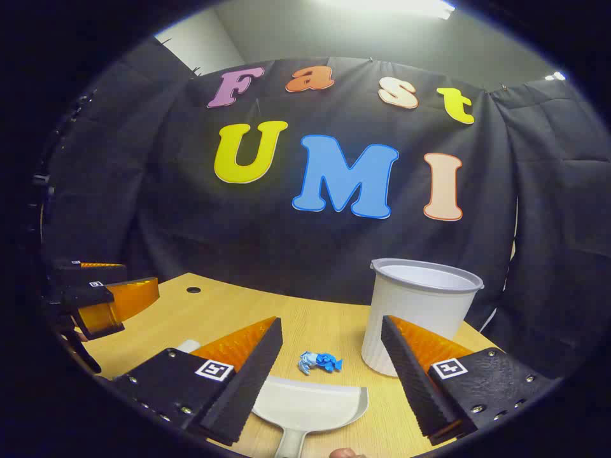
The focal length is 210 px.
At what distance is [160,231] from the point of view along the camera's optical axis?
2.385ft

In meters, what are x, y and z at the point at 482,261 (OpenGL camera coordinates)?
(0.663, -0.136, -0.545)

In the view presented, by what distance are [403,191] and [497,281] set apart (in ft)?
2.063

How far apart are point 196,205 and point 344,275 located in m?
0.600

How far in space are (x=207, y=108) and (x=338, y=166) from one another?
0.607 metres

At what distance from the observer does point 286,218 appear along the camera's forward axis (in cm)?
63.4

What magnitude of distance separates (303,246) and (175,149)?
69.5cm

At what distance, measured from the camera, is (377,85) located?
1.684 ft

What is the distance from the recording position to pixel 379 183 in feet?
1.897

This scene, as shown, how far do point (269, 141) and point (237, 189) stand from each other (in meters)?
0.206

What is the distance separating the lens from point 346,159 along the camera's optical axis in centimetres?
58.1

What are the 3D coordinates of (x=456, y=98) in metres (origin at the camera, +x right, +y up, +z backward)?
(0.566, 0.604, -0.472)

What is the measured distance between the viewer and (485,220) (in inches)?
20.68

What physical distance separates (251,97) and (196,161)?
0.334 metres

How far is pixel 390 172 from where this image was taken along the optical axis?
0.566 m

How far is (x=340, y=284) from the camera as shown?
0.640 m

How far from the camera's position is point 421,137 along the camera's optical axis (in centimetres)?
53.1

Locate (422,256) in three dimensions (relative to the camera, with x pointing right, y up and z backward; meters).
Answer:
(0.384, -0.103, -0.585)
